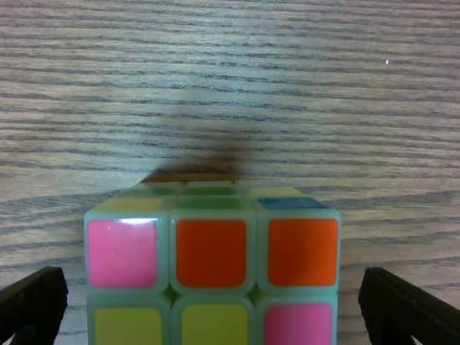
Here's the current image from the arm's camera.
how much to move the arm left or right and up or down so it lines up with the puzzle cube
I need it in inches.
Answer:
0 inches to the right, 1 inch up
